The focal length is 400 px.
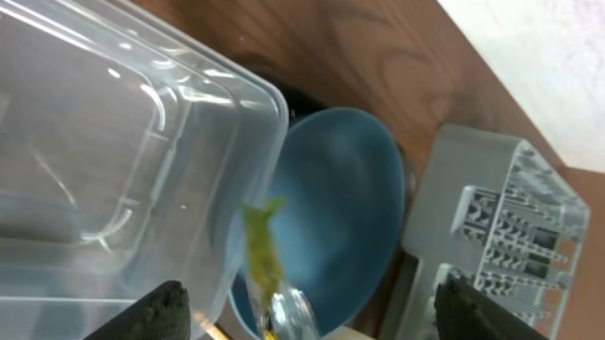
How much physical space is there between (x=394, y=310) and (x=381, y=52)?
31.0 centimetres

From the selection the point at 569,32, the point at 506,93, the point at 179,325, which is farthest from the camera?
the point at 506,93

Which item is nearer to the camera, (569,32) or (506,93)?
(569,32)

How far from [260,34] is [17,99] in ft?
0.549

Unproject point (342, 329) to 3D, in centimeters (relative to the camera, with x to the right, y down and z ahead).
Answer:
(4.2, 16.3, 41.7)

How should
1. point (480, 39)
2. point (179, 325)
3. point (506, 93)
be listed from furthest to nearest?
point (506, 93), point (480, 39), point (179, 325)

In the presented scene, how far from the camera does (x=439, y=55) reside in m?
0.487

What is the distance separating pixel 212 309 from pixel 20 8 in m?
0.178

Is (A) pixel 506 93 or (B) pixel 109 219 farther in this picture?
(A) pixel 506 93

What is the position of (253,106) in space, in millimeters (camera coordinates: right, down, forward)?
(-25, -33, 206)

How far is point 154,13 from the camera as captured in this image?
0.253 metres

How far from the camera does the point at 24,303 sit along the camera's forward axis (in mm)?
216

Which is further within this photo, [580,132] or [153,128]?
[580,132]

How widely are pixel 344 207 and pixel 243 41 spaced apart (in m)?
0.192

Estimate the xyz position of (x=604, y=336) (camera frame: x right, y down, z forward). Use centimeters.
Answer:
(64.0, 35.3, 84.3)

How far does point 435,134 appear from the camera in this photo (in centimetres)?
51.5

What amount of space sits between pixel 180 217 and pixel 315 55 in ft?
0.582

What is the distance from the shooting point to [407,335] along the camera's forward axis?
47.7cm

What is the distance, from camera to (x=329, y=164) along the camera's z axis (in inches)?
15.03

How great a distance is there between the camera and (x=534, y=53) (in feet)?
1.637

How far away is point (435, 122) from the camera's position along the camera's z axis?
510 millimetres

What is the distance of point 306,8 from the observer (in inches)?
13.14

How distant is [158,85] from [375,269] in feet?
0.877
